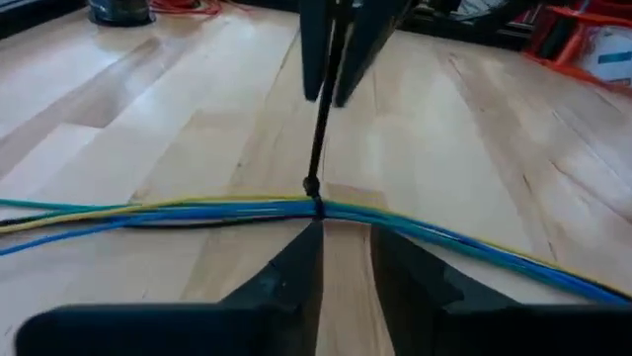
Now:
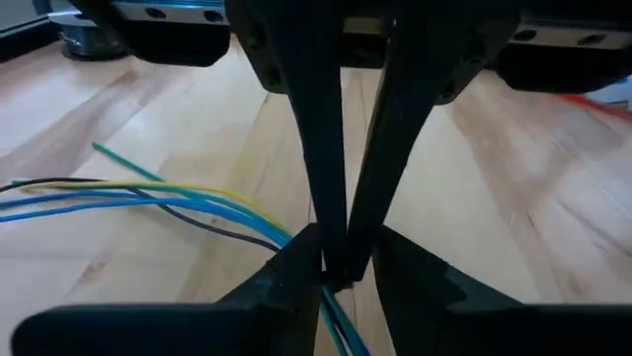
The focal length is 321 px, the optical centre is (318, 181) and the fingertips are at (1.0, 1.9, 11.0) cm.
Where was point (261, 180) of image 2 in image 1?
[277, 137]
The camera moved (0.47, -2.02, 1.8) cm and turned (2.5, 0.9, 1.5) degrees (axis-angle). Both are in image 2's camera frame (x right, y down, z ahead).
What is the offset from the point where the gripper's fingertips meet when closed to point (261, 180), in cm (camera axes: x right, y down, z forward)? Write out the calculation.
Match in image 1: (277, 137)
Lens distortion: small
Without the rotation = (277, 137) rotated by (-2.5, -0.9, -1.5) degrees = (271, 152)
Shift in y = 152 - 180 = -28 px
Pixels from centre = 152 - 181 = -29 px
Depth = (focal length * move down - pixels from centre * move ahead) / shift = (321 * (-2.02) - (-29) * 1.8) / (-28) = (-648.42 - (-52.2)) / (-28) = -596.22 / (-28) = 21.3 cm
Right of the camera = (x - centre x) * depth / focal length = (261 - 318) * 21.3 / 321 = -3.8 cm
Down from the camera = (y - centre y) * depth / focal length = (180 - 181) * 21.3 / 321 = -0.1 cm
From the fingertips = (right, down, depth) - fingertips = (-3.8, -0.1, 21.3) - (1.0, 1.9, 11.0) = (-4.8, -2.0, 10.3) cm
Would the fingertips close on that exact spot? no
